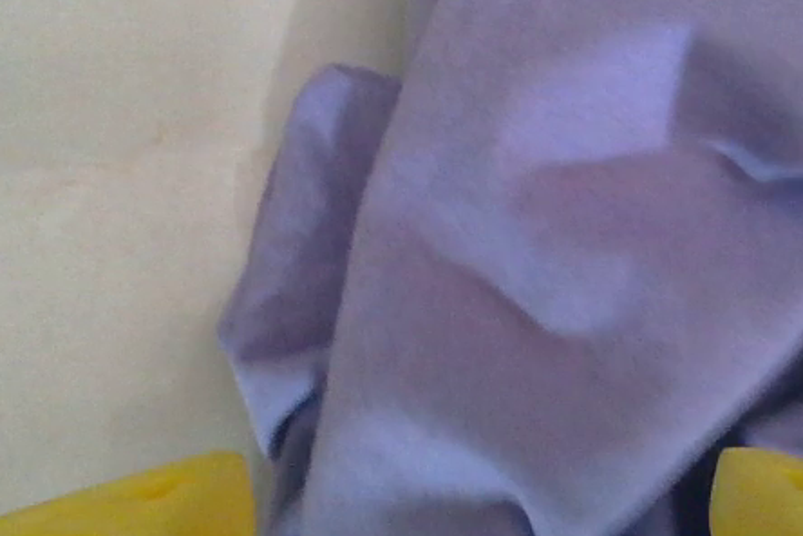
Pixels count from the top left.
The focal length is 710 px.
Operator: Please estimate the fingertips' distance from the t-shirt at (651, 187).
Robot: 59 mm
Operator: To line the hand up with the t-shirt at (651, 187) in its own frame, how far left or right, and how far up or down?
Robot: 30 mm to the right and 24 mm up
